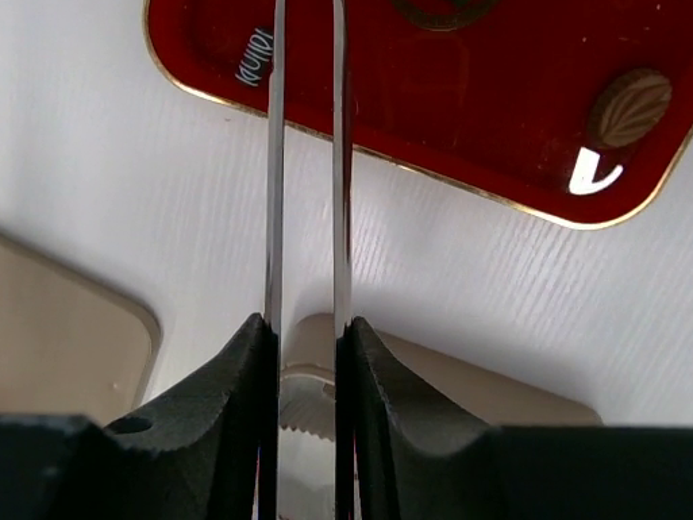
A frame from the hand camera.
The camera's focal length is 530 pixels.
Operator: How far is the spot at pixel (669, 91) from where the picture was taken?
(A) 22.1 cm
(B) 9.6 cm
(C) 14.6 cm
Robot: A
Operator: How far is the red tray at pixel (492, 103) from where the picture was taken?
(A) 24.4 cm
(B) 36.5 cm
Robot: A
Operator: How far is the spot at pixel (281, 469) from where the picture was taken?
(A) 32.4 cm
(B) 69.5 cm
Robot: A
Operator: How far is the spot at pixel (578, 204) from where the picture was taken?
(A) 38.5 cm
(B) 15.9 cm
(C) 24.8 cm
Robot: C
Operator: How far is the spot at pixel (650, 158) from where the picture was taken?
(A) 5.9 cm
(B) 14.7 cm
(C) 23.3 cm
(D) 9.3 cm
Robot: C
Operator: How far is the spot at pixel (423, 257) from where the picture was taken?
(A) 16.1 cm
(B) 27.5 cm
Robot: B
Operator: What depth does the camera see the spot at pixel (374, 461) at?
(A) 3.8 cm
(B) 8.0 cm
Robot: B
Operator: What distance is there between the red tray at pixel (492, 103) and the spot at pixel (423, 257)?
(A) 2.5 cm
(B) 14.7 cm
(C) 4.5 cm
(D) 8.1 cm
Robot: D
